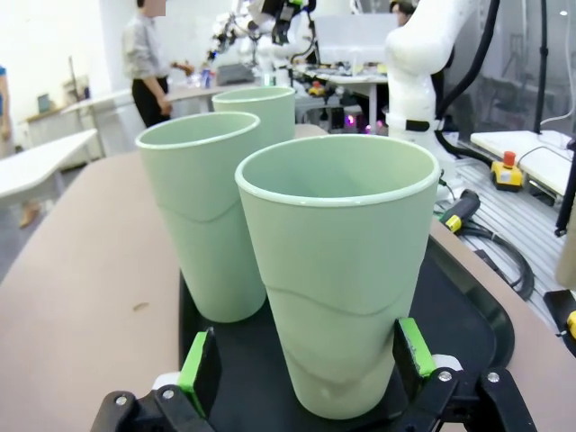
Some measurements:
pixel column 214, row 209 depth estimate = 20 cm
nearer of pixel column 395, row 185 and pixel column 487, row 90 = pixel column 395, row 185
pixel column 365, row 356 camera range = 14 cm
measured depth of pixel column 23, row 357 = 23 cm
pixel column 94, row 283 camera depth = 32 cm
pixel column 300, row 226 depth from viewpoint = 11 cm
